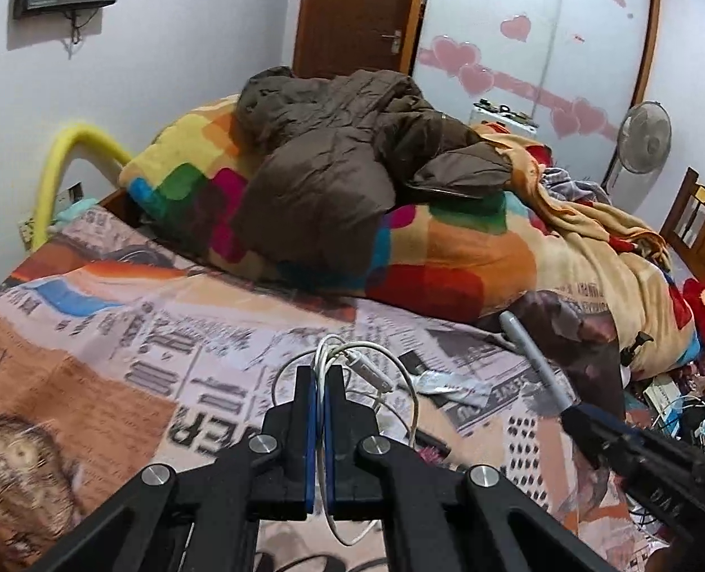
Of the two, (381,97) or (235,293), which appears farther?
(381,97)

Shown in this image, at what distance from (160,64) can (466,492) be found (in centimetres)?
171.3

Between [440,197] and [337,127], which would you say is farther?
[440,197]

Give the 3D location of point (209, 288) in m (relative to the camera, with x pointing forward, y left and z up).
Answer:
(0.415, 0.183, -0.003)

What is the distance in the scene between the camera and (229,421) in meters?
0.286

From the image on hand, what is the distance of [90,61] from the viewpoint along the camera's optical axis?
75.3 cm

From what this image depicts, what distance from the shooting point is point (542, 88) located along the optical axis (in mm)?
1597

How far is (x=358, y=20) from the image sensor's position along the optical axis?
2054 millimetres

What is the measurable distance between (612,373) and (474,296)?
0.849 ft

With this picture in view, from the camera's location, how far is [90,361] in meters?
0.282

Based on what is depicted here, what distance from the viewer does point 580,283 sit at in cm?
49.2

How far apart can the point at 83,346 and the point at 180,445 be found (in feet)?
0.516

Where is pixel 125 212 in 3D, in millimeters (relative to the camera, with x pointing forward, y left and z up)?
(601, 474, 159)

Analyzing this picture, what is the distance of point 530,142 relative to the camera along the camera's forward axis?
0.861 m

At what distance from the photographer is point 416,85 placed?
0.586m

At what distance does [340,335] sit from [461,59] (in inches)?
76.69

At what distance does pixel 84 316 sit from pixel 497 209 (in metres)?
0.631

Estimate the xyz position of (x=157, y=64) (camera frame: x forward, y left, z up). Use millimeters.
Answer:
(1108, 832, 991)

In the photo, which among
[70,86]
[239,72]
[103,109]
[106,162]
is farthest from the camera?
[239,72]

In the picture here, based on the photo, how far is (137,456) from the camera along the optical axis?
234mm

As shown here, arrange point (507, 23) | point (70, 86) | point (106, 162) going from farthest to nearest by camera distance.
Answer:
1. point (507, 23)
2. point (106, 162)
3. point (70, 86)

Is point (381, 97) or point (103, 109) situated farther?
point (103, 109)

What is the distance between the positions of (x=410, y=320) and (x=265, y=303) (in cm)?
18.7
